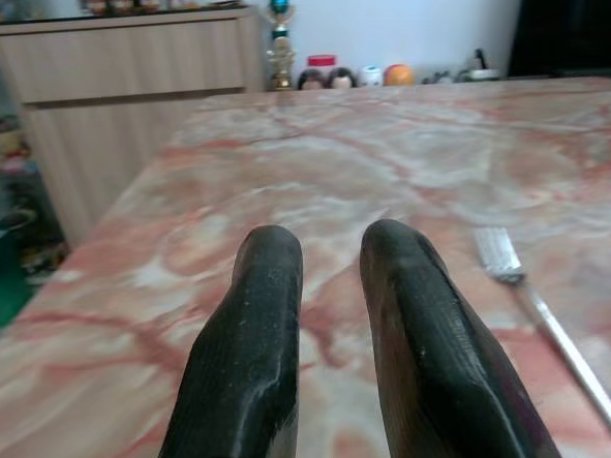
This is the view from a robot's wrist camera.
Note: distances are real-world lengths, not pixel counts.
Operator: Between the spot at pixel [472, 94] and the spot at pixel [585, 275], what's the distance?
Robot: roughly 609 mm
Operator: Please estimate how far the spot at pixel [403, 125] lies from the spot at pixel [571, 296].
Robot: roughly 419 mm
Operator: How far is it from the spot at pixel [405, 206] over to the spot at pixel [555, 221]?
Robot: roughly 126 mm
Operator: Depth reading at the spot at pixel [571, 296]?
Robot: roughly 273 mm
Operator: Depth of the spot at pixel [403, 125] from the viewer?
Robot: roughly 641 mm
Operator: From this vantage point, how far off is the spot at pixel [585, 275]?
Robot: roughly 292 mm
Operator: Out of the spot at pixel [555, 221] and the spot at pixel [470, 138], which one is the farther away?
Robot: the spot at pixel [470, 138]
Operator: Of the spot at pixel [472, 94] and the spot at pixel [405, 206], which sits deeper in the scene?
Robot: the spot at pixel [472, 94]
